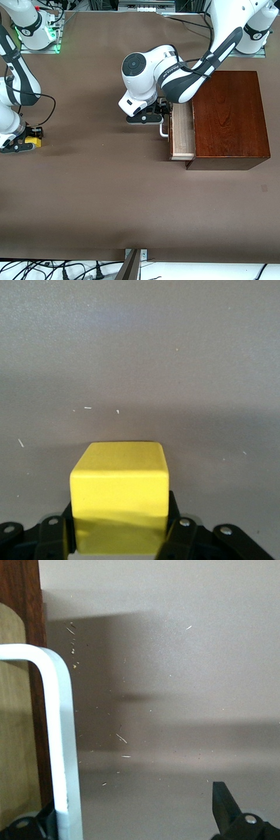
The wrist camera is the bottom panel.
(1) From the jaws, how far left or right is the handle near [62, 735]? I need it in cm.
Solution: left: 3.8
